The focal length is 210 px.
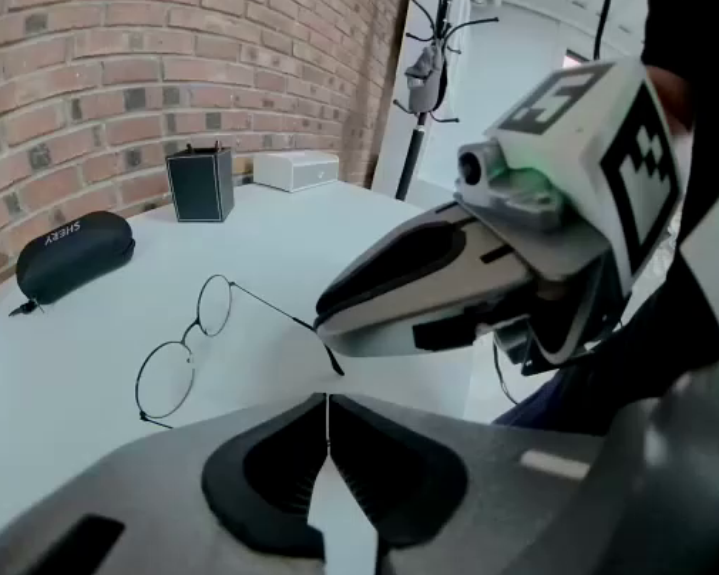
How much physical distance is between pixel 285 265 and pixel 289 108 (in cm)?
59.8

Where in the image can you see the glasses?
(168, 380)

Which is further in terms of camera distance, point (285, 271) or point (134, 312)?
point (285, 271)

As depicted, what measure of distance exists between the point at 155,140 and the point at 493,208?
0.556 m

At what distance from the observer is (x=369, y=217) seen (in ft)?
1.526

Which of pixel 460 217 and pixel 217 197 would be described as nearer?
pixel 460 217

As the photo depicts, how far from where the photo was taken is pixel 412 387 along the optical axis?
177 mm

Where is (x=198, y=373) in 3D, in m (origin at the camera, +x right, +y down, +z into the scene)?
(-0.125, 0.069, 0.134)

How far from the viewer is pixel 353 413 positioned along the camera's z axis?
0.290ft

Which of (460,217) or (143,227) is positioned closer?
(460,217)

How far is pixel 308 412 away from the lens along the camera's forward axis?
85 millimetres

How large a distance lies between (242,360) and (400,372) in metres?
0.138

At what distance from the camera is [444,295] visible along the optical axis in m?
0.082

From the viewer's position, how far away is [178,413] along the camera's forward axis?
0.352ft

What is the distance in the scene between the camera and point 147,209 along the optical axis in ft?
1.028

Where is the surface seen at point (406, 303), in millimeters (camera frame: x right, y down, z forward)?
(20, 7, 89)

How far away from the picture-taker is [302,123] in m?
0.606

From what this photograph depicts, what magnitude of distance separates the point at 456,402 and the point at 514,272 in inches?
6.04
